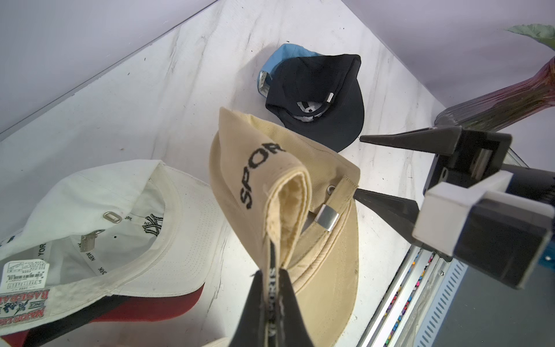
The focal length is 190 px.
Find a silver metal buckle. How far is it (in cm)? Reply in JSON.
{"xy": [327, 218], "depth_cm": 20.1}
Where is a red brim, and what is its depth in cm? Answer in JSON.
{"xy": [156, 309], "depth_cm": 25.6}
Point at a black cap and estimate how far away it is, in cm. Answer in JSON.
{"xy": [315, 84], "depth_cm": 44.8}
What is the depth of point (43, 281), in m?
0.207
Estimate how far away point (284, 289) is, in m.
0.078
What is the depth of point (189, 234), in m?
0.336
